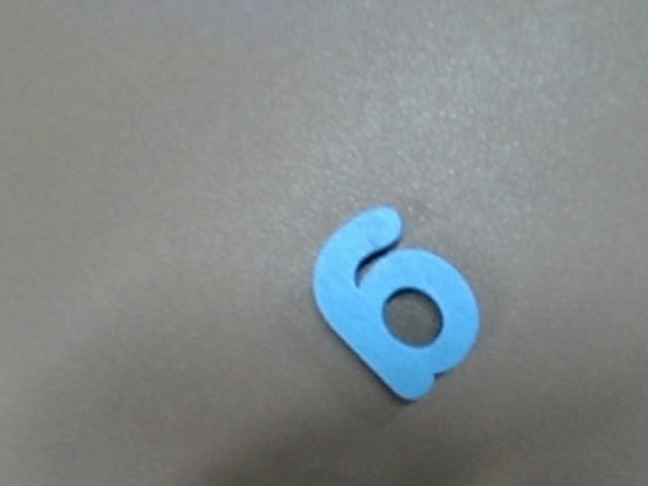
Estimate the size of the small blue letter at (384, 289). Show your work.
Real span ≈ 3.2 cm
Edges: (333, 235), (456, 364)
Apparent span = √((456 − 333)² + (364 − 235)²) = 178 px
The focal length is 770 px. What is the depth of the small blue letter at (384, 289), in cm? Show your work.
Depth = focal length × real span ÷ apparent span = 770 × 3.2 ÷ 178 = 13.8 cm
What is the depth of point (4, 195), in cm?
14.9
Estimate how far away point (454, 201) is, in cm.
14.5
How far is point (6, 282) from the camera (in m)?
0.150
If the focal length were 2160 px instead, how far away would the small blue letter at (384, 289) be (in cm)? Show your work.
Depth = focal length × real span ÷ apparent span = 2160 × 3.2 ÷ 178 = 38.8 cm
